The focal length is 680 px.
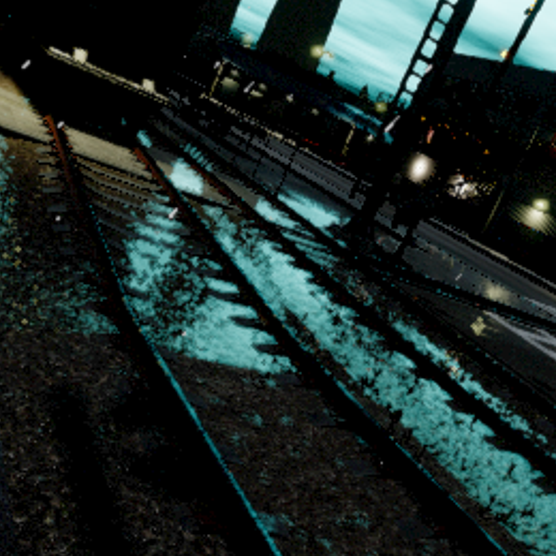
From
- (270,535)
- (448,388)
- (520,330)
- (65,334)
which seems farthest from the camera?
(520,330)

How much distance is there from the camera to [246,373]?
7.05 meters

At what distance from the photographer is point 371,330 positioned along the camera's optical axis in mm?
10631

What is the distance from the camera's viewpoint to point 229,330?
808cm

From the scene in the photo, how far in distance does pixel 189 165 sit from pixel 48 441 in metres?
15.1

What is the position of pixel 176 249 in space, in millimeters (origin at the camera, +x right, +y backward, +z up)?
(-1491, -10468, 425)

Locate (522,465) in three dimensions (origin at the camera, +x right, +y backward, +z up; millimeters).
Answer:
(2828, -7646, -2156)

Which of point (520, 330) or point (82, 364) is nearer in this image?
point (82, 364)

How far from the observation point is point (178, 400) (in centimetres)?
531

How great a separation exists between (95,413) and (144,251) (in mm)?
4765

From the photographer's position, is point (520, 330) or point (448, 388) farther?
point (520, 330)

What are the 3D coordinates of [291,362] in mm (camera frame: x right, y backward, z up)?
(185, -7902, -981)

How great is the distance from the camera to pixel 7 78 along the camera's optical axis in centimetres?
2062

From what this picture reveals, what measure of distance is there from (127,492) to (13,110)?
512 inches

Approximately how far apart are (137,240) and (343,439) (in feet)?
16.1

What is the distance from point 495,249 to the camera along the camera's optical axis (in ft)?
150

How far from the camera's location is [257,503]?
4792mm

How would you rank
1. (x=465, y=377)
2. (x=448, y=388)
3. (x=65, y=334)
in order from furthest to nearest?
(x=465, y=377) → (x=448, y=388) → (x=65, y=334)

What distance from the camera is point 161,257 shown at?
9.74 meters

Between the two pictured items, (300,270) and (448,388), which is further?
(300,270)

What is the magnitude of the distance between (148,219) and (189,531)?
7870 millimetres

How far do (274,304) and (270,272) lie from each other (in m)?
1.78

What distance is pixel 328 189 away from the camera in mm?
33095
